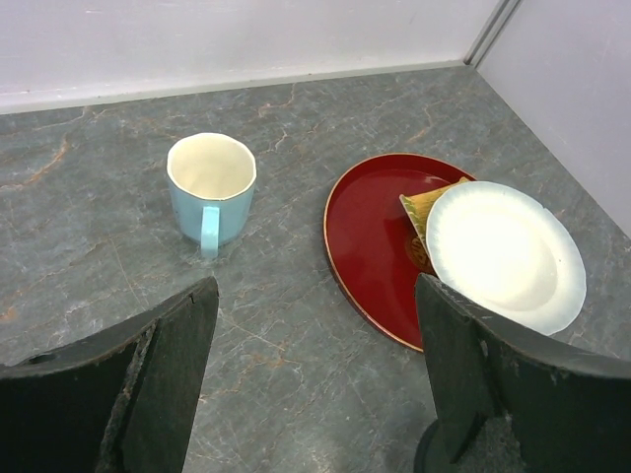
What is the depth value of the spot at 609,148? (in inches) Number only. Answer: 26.3
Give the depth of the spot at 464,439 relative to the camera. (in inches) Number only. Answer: 3.9
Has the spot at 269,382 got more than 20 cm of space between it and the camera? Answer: yes
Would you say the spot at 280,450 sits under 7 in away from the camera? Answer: no
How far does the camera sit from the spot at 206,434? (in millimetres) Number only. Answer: 345
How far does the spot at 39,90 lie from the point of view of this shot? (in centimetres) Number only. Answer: 49.1
